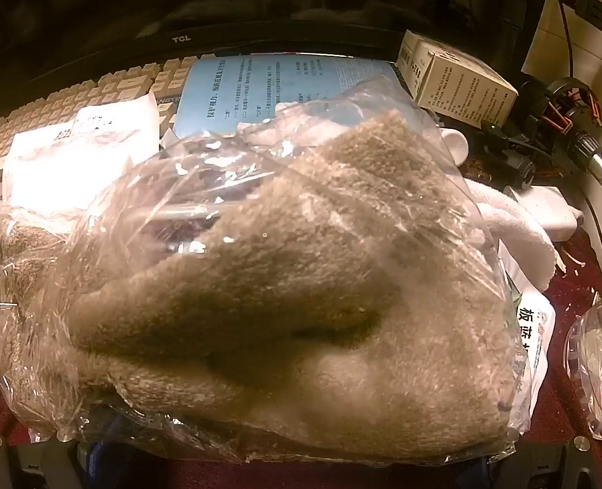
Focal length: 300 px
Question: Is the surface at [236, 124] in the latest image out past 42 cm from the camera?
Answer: nope

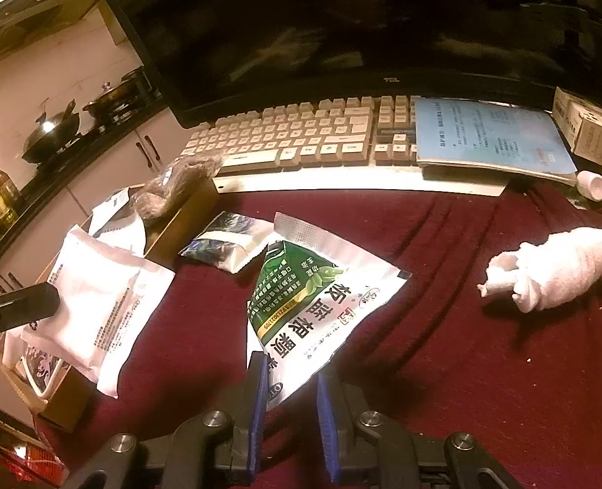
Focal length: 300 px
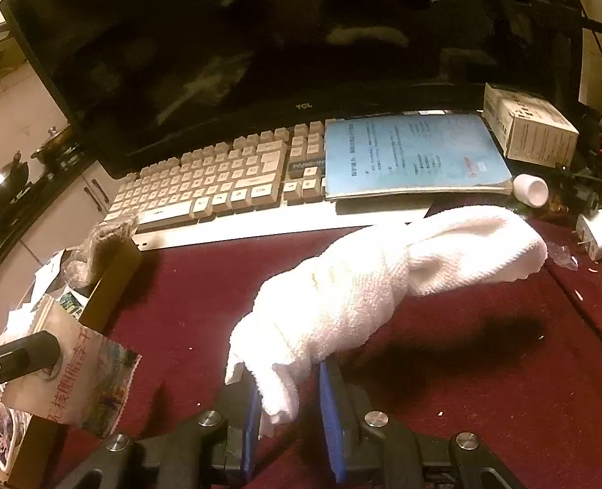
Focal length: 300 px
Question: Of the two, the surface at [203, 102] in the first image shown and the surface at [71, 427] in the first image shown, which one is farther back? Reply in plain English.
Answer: The surface at [203, 102] in the first image shown is the more distant one.

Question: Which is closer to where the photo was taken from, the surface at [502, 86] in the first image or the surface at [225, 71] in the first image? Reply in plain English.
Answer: Going with the surface at [502, 86] in the first image.

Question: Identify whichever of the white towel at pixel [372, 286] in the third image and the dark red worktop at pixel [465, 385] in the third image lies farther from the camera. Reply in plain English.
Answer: The dark red worktop, I'd say.

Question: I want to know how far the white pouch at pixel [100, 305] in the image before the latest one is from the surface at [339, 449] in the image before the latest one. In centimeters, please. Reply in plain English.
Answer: Straight line: 13.7 cm.

